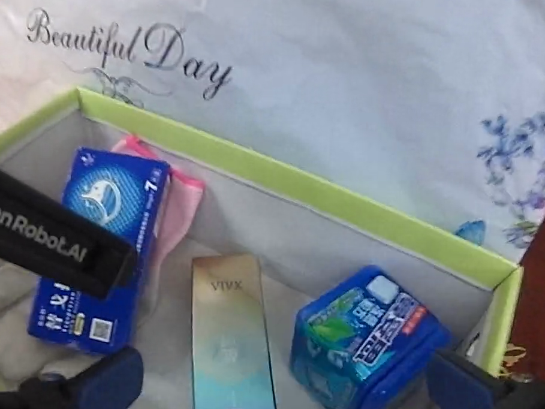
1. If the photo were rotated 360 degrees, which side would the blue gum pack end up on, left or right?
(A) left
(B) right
(B)
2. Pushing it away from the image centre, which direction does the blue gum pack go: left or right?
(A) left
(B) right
(B)
